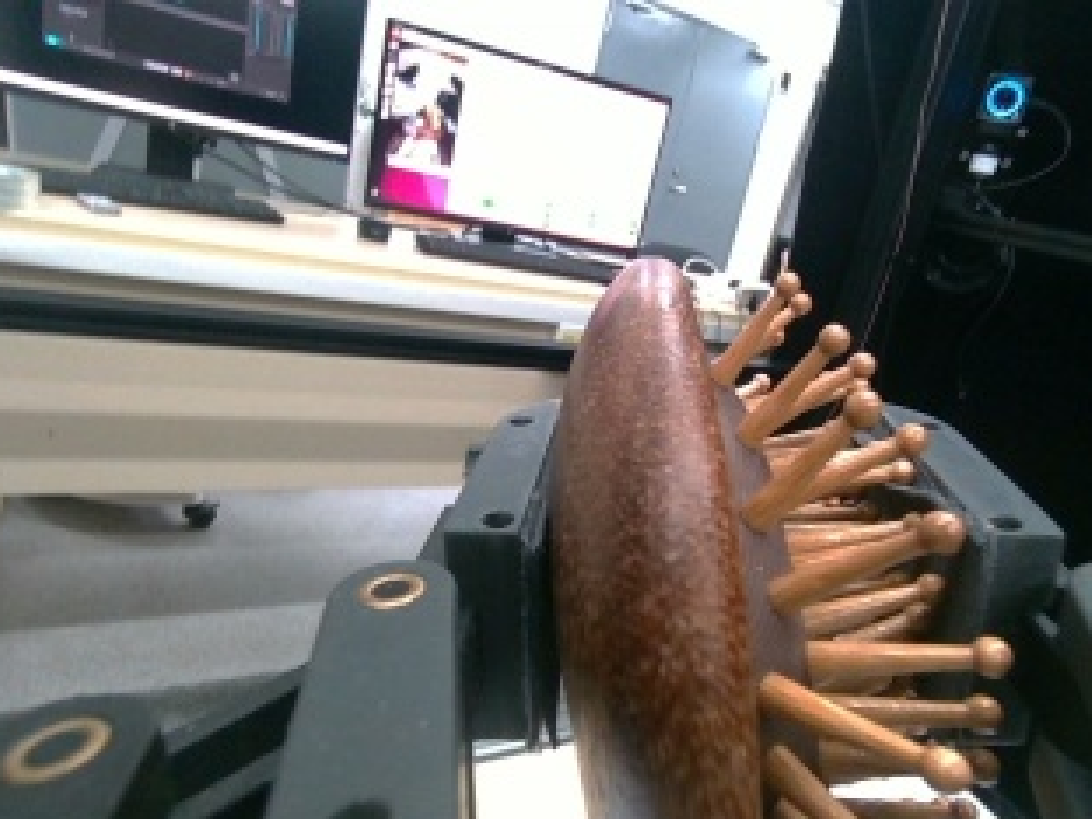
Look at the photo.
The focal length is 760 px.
> If x increases rightward in the image, is the image x of the wooden hairbrush at [726, 614] minus the image x of the monitor at [512, 148] positive or negative?
Positive.
> A rope from the camera is just long enough to reach the wooden hairbrush at [726, 614]. Would it reach the monitor at [512, 148] too?
No.
> If a cursor moved straight across the picture from left to right, would it pass the monitor at [512, 148] before the wooden hairbrush at [726, 614]?
Yes.
> Would the wooden hairbrush at [726, 614] need a longer hook than the monitor at [512, 148] to pull it in to the camera?
No.
> Suppose the image is rotated 180 degrees. Which of the wooden hairbrush at [726, 614] or the monitor at [512, 148] would end up nearer the top edge?
The wooden hairbrush.
